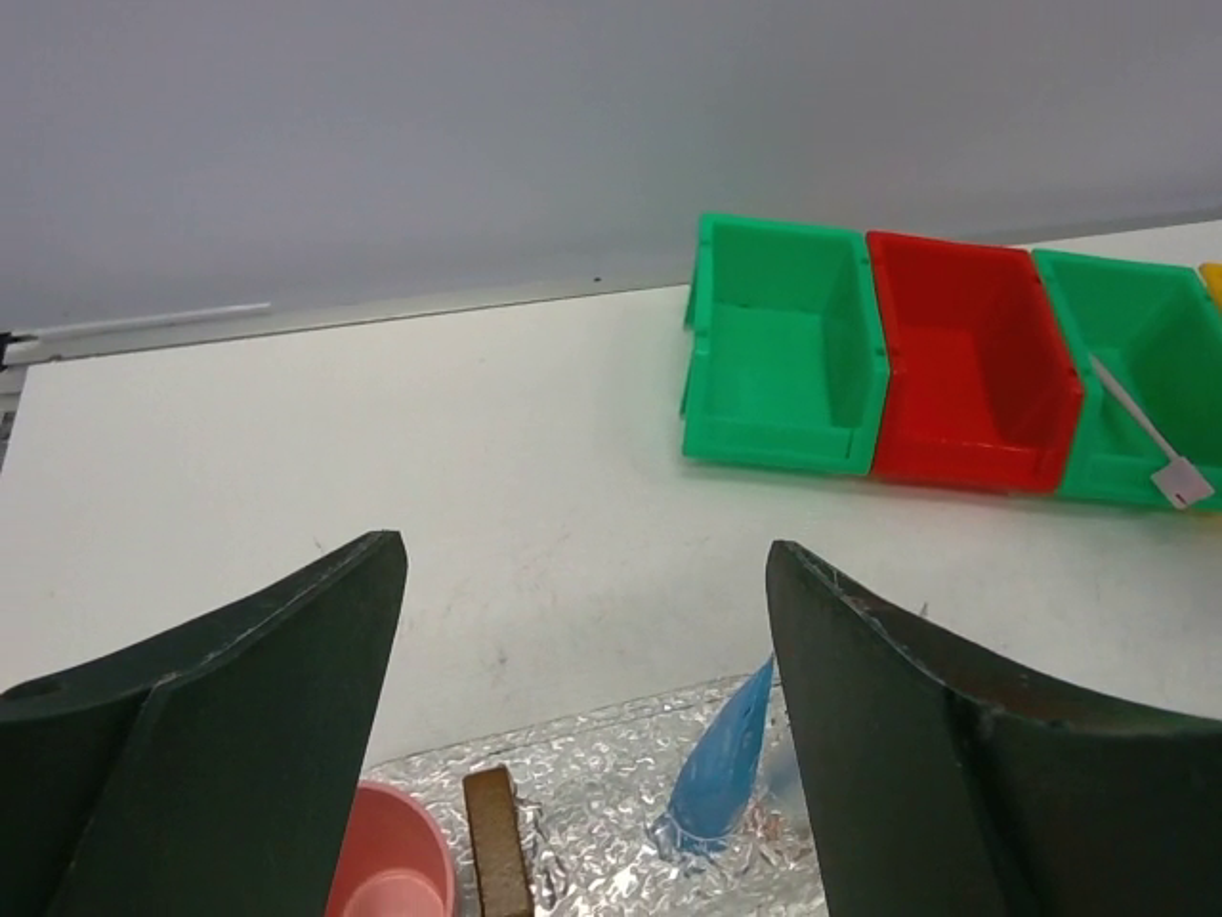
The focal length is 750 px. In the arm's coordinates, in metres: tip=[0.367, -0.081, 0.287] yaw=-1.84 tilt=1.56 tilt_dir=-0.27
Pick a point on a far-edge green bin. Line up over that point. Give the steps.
Far-edge green bin: at (791, 371)
Where the gripper would land: (562, 849)
Gap right in the image ≈ 0.152 m
Gap up in the image ≈ 0.325 m
Image right, in the arm's axes = (cos(yaw), sin(yaw)) = (cos(-1.84), sin(-1.84)) = (-0.266, -0.964)
Image up, in the arm's axes = (-sin(yaw), cos(yaw)) = (0.964, -0.266)
Move = gap right × image right + gap up × image up = 0.152 × (-0.266, -0.964) + 0.325 × (0.964, -0.266) = (0.273, -0.233) m
Target = tip + move = (0.367, -0.081) + (0.273, -0.233) = (0.640, -0.314) m
Length of the move = √(0.273² + (-0.233)²) = 0.359 m
Lined up before moving (within 0.02 m)? 0.359 ≥ 0.02, so no
